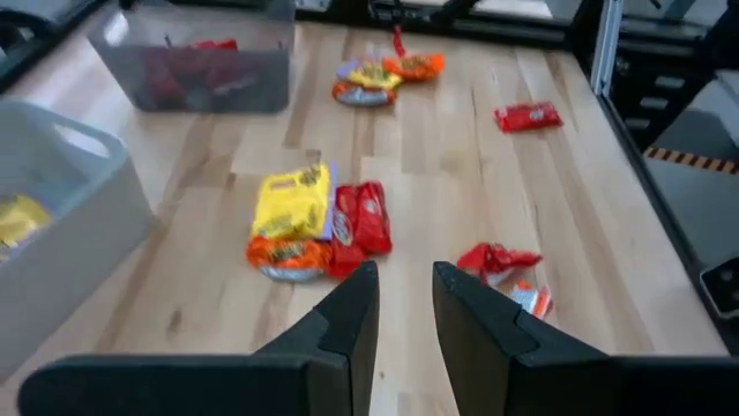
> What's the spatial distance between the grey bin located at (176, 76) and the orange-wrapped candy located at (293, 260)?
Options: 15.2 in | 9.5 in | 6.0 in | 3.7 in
9.5 in
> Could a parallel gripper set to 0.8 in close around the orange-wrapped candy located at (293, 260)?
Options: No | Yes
No
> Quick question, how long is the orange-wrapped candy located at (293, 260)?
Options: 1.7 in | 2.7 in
2.7 in
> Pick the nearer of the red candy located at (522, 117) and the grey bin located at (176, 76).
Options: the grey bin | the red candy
the grey bin
